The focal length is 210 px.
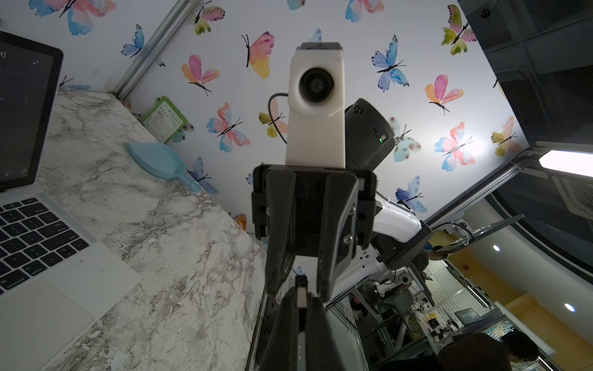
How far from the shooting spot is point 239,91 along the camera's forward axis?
691 mm

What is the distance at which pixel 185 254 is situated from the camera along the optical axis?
489 mm

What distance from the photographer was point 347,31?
2.064ft

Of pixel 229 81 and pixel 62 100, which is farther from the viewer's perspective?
pixel 229 81

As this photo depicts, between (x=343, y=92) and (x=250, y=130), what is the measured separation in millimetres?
642

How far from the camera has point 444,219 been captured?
745 mm

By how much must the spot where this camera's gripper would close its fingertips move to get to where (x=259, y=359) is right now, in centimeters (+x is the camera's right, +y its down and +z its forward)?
(-9.1, 31.2, 37.8)

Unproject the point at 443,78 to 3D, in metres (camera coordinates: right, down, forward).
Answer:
(0.452, -0.324, 0.651)

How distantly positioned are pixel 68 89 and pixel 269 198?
0.71 meters

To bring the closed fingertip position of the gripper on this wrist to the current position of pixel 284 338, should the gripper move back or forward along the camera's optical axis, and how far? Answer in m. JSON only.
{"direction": "back", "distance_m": 0.027}

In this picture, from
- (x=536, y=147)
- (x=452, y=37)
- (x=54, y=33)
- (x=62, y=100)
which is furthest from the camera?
(x=536, y=147)

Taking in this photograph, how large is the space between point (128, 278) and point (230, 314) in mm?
233

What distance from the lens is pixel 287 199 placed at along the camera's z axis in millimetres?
122

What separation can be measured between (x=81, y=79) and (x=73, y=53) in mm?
77

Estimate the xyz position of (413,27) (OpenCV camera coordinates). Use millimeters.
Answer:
(340, -454, 620)

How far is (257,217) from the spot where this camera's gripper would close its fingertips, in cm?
7.8

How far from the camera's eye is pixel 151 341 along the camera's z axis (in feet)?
1.10

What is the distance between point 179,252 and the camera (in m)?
0.48

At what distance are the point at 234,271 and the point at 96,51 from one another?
0.63 meters

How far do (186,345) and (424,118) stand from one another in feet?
2.77

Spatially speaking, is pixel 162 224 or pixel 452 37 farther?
pixel 452 37

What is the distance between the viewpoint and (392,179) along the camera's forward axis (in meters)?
0.75

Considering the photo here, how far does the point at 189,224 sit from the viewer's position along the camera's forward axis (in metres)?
0.56

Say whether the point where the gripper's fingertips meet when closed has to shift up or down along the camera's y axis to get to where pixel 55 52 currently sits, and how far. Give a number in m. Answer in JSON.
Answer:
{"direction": "up", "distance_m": 0.213}

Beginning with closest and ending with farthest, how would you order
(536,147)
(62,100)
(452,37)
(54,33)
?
(54,33) → (62,100) → (452,37) → (536,147)

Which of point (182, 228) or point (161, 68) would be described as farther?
point (161, 68)

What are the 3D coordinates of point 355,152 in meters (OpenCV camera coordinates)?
(0.055, -0.033, 0.202)
